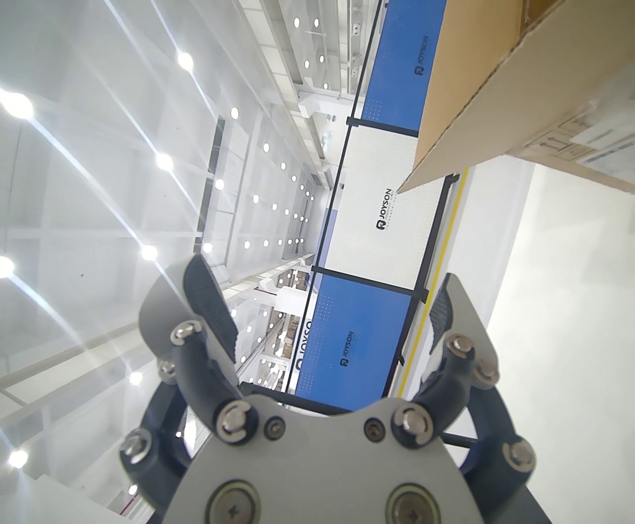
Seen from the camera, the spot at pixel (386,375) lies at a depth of 2.45 m.
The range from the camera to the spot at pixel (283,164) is 11.83 m.
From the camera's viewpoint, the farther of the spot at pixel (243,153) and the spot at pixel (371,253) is the spot at pixel (243,153).
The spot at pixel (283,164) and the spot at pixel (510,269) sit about 12.66 m from each other.
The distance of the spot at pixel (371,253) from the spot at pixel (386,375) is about 1.28 m.
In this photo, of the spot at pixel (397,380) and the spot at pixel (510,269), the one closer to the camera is the spot at pixel (510,269).
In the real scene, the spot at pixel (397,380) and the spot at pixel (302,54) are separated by 11.19 m, point to point.
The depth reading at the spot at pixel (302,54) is 8.69 m.
